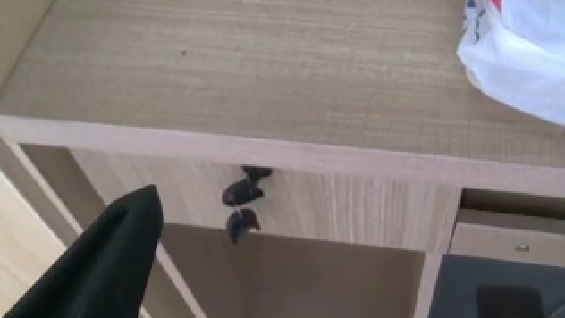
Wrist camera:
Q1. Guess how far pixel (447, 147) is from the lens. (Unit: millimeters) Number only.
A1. 353

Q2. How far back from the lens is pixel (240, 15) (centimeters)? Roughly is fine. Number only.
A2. 44

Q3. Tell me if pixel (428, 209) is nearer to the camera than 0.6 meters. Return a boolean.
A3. true

